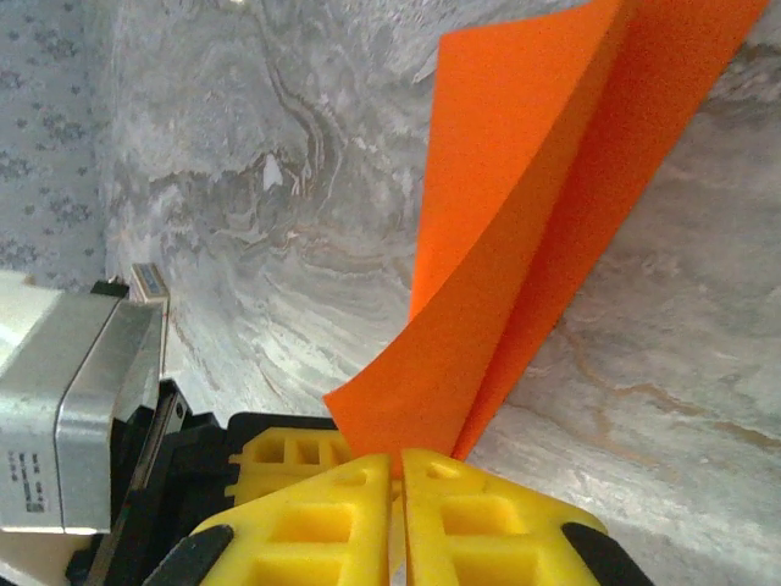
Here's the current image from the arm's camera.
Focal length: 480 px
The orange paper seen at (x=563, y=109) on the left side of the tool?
no

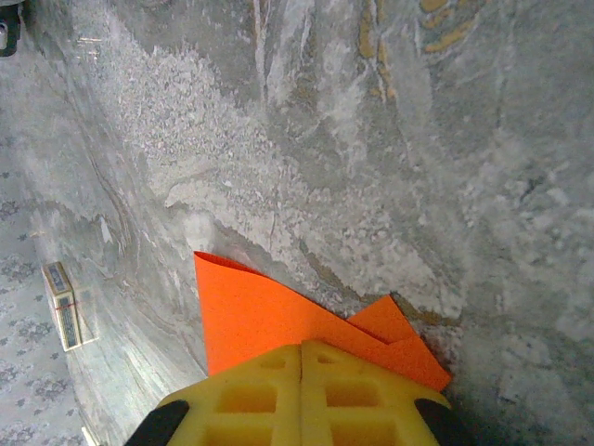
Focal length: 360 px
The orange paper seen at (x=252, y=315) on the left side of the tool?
yes

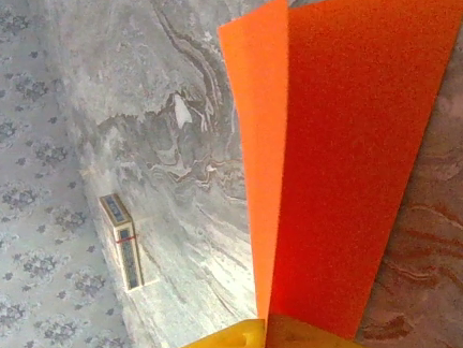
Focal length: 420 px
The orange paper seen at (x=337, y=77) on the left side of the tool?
no

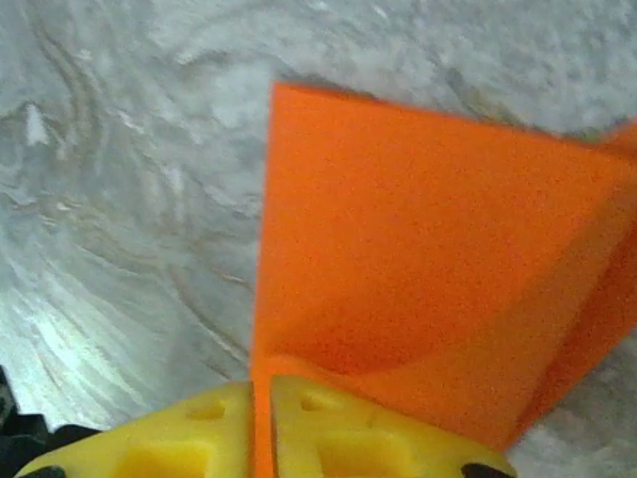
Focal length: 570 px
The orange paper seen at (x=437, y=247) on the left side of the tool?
no

